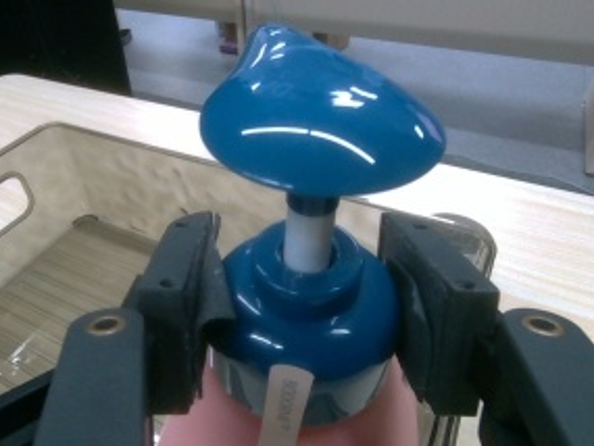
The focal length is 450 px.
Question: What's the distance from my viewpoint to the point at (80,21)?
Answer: 1.111 m

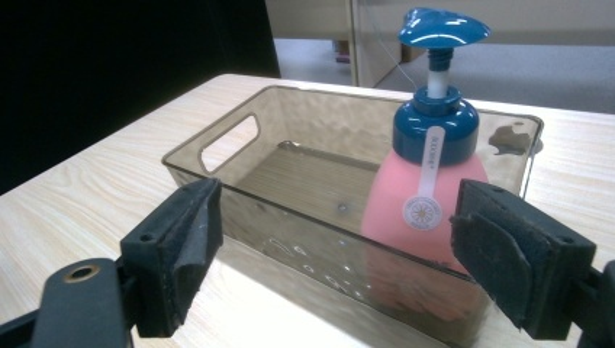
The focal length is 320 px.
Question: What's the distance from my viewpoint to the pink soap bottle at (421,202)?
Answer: 0.148 m

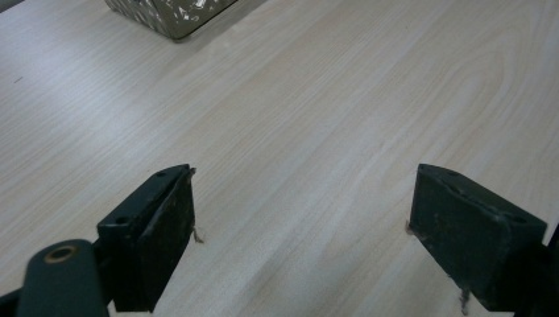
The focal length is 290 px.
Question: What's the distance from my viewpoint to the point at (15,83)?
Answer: 0.270 m

